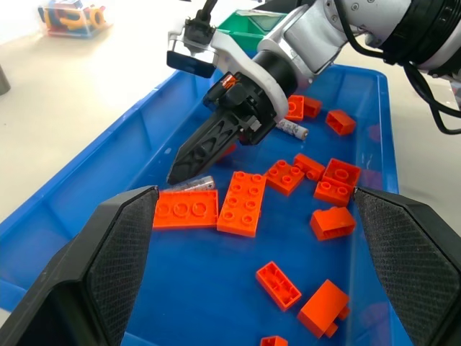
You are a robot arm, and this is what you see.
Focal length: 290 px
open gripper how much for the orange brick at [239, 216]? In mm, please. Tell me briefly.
A grasp on the orange brick at [239, 216] requires a jaw opening of about 29 millimetres.
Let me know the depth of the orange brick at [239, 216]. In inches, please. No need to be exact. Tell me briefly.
The estimated depth of the orange brick at [239, 216] from the camera is 9 inches.
